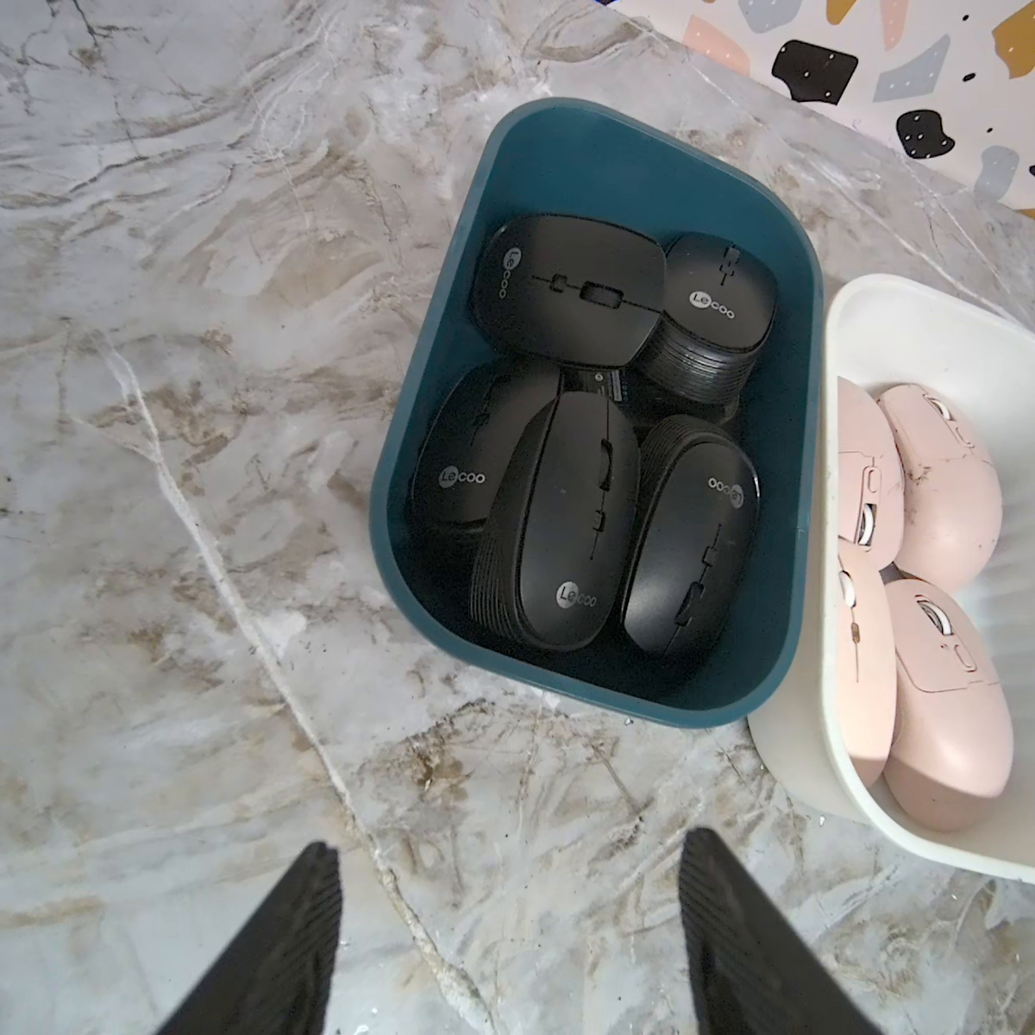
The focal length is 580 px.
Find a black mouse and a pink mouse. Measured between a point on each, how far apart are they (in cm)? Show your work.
Black mouse: pixel (553, 548), depth ≈ 19.6 cm
Pink mouse: pixel (950, 752), depth ≈ 25.7 cm
Offset in the image plane ≈ 20.1 cm
Depth offset = 25.7 - 19.6 = 6.1 cm
Total distance = sqrt(offset in the image plane^2 + depth offset^2) = sqrt(20.1^2 + 6.1^2) = 21.0 cm
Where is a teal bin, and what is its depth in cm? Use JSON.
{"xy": [571, 159], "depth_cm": 27.6}
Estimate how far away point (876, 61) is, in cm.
40.7
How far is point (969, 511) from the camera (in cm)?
29.3
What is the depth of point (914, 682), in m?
0.26
